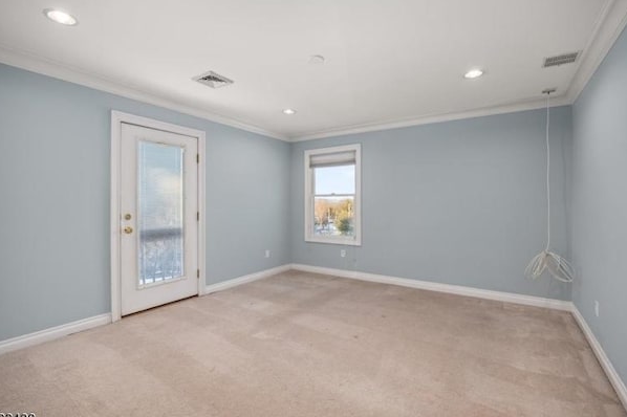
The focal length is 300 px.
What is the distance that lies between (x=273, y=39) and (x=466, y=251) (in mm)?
3600

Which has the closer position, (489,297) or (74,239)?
(74,239)

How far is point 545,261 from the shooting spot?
363 cm

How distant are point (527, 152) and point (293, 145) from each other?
12.2 feet

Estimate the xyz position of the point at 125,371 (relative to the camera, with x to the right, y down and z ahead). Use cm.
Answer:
(-141, 122, 227)

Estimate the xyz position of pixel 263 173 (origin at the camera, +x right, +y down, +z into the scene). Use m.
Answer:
(-0.86, -0.61, 5.16)

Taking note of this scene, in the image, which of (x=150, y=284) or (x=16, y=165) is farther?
(x=150, y=284)

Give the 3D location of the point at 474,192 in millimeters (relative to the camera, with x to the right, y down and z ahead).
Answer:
(2207, -226, 4107)

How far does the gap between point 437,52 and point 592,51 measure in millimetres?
1242

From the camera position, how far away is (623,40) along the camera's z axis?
1.97 meters

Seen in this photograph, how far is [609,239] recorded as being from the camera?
7.35 ft

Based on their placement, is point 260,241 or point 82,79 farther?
point 260,241

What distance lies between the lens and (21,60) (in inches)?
101

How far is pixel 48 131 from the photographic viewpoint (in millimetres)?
2766

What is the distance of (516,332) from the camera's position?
116 inches

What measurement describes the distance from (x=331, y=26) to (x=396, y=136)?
9.25ft

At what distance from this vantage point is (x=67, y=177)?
2.88m

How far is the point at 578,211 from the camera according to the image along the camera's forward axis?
316 cm

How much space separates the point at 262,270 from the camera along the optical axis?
16.8 feet

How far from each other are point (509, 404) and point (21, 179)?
4.11 m

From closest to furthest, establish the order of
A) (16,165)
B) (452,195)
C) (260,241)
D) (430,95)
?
(16,165)
(430,95)
(452,195)
(260,241)

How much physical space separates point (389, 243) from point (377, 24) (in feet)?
10.9

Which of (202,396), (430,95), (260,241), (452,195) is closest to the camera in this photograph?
(202,396)
